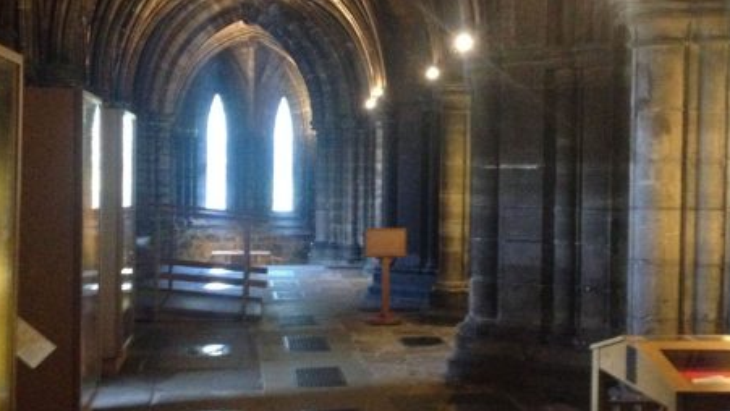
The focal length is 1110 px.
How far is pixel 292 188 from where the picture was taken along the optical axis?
4390cm

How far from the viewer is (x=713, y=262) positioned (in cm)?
702

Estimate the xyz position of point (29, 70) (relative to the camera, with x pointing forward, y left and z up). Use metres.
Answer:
(15.98, 4.73, 1.91)

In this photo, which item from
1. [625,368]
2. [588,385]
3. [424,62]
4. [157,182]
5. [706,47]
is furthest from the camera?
[157,182]

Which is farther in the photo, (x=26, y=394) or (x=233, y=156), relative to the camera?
(x=233, y=156)

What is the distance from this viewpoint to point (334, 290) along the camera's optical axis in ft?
66.9

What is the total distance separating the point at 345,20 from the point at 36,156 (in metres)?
17.7

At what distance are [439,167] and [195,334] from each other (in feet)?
16.6

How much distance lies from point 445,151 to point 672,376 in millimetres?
12020

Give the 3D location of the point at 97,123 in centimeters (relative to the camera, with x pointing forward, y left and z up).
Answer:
(840, 199, 61)

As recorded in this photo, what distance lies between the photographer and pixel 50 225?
307 inches

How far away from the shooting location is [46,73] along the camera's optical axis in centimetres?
1622

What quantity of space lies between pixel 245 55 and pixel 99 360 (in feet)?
108

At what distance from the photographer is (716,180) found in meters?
6.99

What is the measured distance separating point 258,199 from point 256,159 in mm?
1578

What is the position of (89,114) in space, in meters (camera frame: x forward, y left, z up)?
(8.12, 1.98, 0.66)

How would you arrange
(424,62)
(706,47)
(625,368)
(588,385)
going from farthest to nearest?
1. (424,62)
2. (588,385)
3. (706,47)
4. (625,368)

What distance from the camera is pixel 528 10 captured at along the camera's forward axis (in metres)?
10.5

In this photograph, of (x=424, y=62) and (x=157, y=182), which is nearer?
(x=424, y=62)

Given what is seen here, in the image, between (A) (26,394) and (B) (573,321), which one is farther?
(B) (573,321)

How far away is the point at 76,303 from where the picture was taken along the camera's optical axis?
794 cm

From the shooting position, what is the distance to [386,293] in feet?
51.3

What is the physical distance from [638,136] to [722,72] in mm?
676
